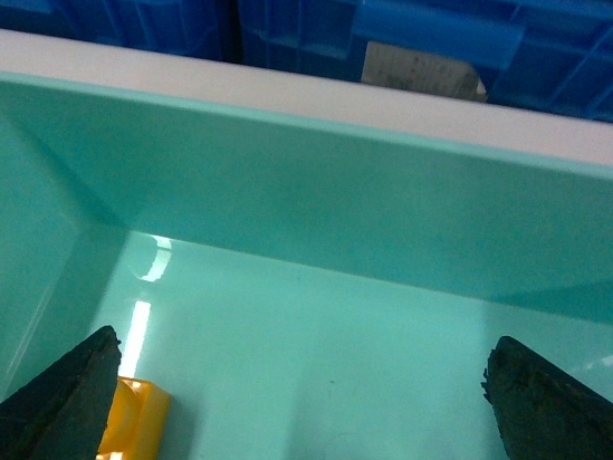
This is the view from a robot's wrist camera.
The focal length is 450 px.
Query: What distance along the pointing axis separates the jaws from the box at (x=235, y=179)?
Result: 9.5 cm.
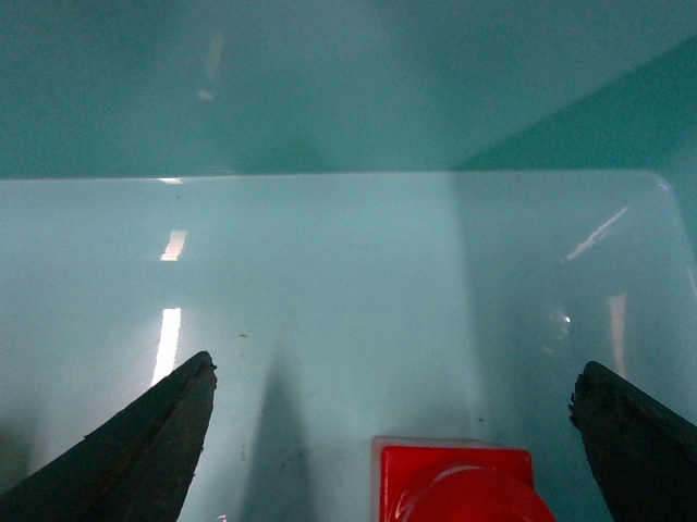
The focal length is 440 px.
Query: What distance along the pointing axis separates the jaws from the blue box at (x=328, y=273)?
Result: 4.1 cm.
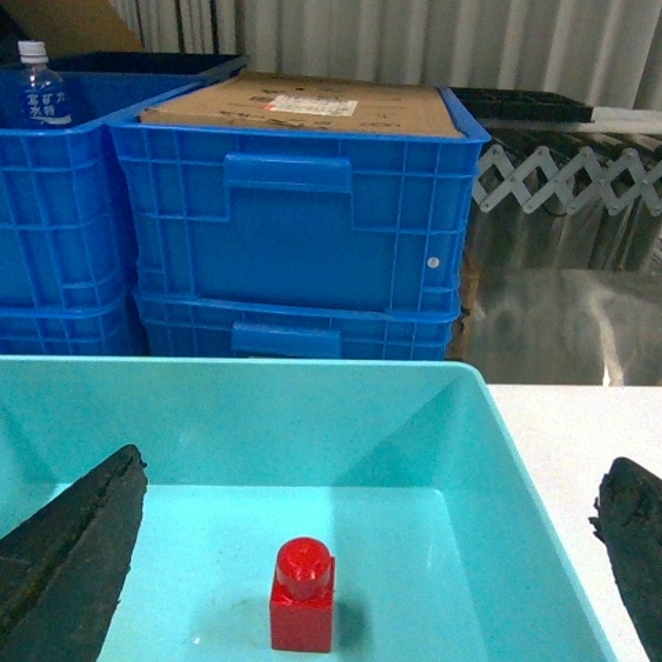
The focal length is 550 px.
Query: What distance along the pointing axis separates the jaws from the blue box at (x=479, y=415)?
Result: 18.0 cm.
